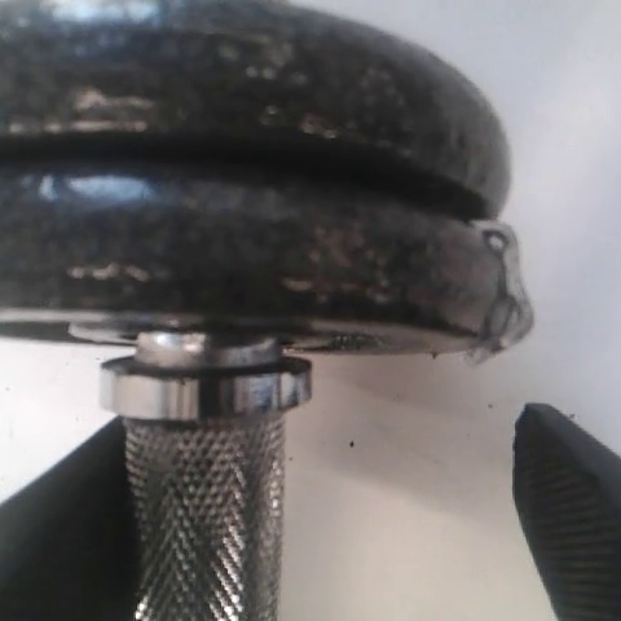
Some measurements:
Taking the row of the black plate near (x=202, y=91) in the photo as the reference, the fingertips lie below it.
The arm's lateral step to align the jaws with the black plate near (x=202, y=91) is 1.3 cm to the left.
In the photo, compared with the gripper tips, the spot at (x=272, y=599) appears lower.
